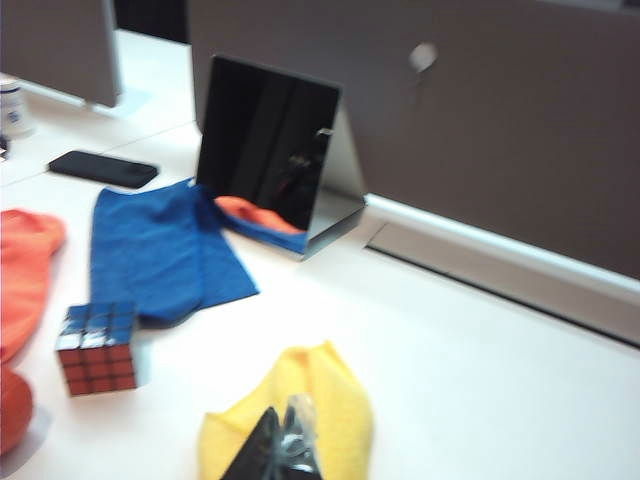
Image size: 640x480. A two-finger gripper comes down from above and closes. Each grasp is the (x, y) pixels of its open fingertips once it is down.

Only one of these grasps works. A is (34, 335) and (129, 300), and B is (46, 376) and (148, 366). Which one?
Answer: B

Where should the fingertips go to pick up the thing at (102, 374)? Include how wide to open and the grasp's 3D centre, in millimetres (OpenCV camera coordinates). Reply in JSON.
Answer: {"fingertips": [[49, 372], [151, 332]], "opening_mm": 86, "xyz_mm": [-198, 100, 407]}

